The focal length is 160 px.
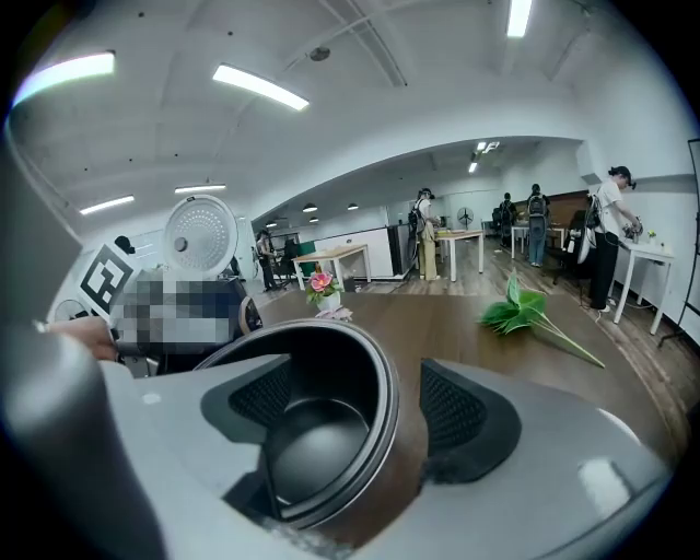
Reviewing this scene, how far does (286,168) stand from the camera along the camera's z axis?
11.146 ft

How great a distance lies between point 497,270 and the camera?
2399mm

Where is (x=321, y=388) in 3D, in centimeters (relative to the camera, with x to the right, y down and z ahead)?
(-5.3, 18.1, 24.0)

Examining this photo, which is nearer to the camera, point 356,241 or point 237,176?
point 356,241

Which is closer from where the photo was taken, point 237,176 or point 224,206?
point 224,206

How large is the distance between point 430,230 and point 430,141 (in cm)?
136.2

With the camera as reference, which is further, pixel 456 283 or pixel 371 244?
pixel 371 244

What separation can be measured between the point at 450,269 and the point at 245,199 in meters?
6.18

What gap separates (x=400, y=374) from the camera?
0.868 feet

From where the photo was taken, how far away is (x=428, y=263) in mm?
2556

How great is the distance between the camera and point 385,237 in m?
2.76

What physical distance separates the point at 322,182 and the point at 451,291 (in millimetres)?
3078

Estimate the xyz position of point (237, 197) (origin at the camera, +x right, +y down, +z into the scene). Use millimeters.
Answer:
(-3724, -2623, 4386)

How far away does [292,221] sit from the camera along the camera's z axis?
5.80 m

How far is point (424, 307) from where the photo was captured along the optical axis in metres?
0.47

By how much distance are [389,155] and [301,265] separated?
119.13 inches

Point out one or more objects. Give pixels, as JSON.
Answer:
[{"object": "pot", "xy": [317, 436]}]

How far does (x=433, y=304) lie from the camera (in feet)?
1.56
